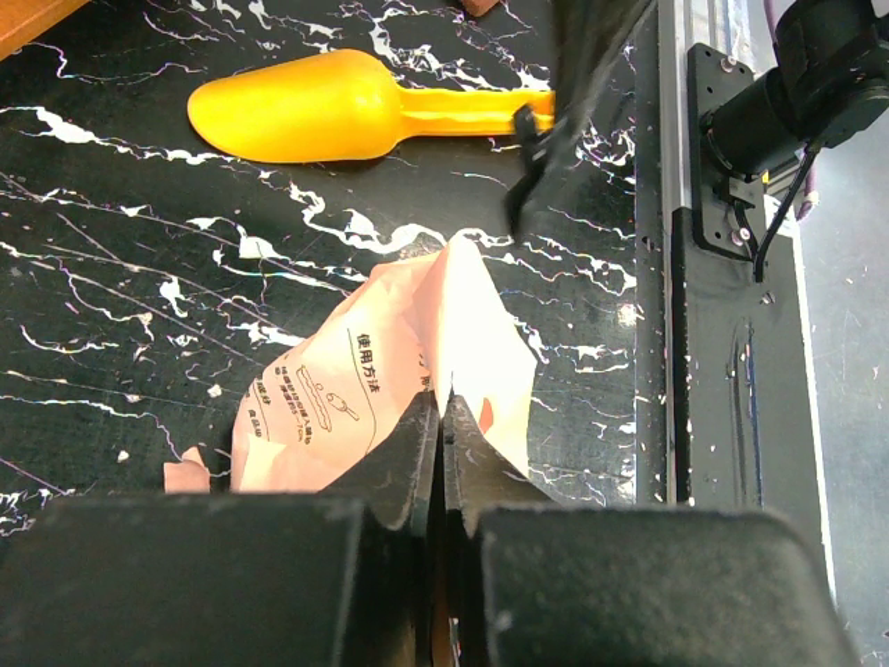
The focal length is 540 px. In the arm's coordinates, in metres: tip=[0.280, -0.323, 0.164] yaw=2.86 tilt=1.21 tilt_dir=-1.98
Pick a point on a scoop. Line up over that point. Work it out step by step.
Scoop: at (335, 104)
Where the gripper would land: (342, 460)
Error right in the picture ≈ -0.026 m
Error up in the picture ≈ 0.185 m
Picture right, in the arm's axes = (cos(yaw), sin(yaw)) = (cos(2.86), sin(2.86)) = (-0.961, 0.278)
Picture up, in the arm's axes = (-sin(yaw), cos(yaw)) = (-0.278, -0.961)
Move = error right × picture right + error up × picture up = -0.026 × (-0.961, 0.278) + 0.185 × (-0.278, -0.961) = (-0.026, -0.185) m
New position = tip + move = (0.280, -0.323) + (-0.026, -0.185) = (0.254, -0.508) m
Length of the move = √((-0.026)² + (-0.185)²) = 0.187 m
Lined up already (within 0.02 m)? 0.187 ≥ 0.02, so no
